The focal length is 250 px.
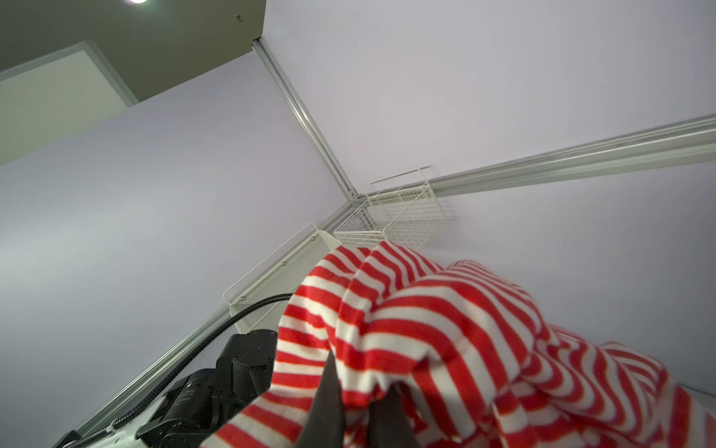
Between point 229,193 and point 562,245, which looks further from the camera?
point 229,193

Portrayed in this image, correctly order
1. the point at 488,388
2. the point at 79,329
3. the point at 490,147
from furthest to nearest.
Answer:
the point at 79,329 → the point at 490,147 → the point at 488,388

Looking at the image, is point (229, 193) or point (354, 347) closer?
point (354, 347)

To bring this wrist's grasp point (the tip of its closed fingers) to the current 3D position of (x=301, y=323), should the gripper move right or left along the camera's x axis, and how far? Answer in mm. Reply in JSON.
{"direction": "left", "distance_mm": 20}

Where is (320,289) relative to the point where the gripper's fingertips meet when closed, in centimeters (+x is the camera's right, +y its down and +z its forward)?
(-1.3, -2.6, 0.0)

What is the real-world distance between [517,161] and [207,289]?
0.77 metres

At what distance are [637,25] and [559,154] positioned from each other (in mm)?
130

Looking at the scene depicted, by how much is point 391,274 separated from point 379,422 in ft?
0.14

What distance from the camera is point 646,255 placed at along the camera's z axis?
1.095 ft

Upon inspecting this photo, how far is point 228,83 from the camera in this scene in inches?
28.77

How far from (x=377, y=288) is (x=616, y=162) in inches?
14.07

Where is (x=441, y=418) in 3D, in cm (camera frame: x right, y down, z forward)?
(2.3, 4.8, 6.5)

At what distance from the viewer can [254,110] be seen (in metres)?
0.76

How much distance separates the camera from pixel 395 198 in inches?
26.38

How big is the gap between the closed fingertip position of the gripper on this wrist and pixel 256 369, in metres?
0.24

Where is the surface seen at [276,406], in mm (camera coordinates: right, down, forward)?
(-25, 55, 79)

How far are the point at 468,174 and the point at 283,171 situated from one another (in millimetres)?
546

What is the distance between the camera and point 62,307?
22.65 inches

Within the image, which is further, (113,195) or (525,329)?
(113,195)

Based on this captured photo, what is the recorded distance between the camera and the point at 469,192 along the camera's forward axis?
47.7 centimetres

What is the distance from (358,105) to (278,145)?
1.049ft

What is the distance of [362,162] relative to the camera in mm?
708

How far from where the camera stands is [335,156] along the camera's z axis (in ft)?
2.65

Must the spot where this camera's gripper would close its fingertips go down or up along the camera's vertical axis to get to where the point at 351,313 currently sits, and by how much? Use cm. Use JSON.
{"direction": "up", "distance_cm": 2.4}

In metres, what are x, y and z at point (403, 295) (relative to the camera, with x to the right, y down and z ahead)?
(0.016, 0.023, 0.083)

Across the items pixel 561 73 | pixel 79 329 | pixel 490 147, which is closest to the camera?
pixel 561 73

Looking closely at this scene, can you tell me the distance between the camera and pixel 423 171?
0.55 meters
